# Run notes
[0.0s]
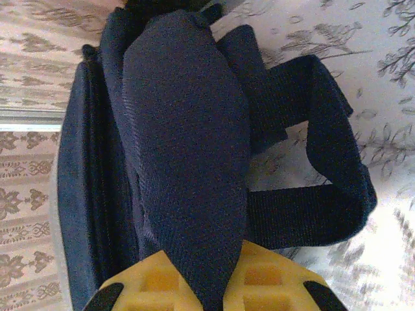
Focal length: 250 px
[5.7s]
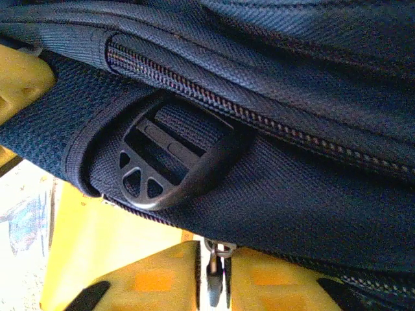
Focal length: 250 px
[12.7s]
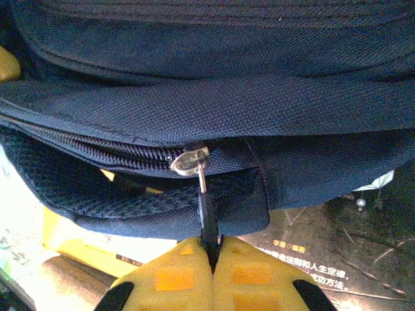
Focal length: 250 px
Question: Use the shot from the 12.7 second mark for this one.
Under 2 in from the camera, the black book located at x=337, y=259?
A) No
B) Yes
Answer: A

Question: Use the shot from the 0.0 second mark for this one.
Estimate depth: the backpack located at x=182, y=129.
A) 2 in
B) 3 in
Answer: B

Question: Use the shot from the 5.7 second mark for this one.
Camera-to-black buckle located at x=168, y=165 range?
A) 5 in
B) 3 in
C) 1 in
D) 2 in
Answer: B

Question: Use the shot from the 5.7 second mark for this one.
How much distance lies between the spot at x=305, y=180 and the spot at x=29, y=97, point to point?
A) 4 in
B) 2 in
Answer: A

